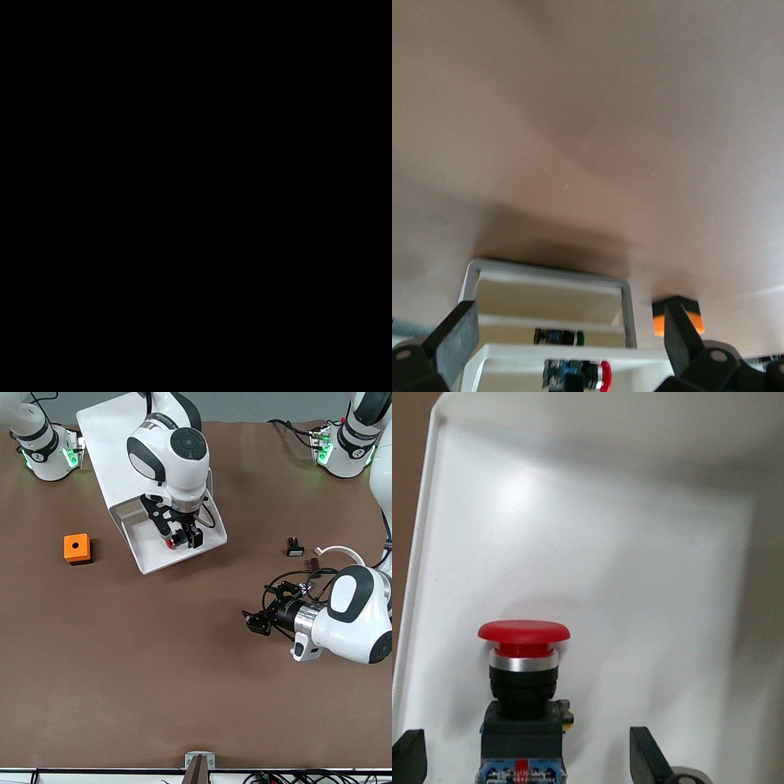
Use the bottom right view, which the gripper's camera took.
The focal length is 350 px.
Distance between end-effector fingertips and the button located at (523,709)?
about 3.3 centimeters
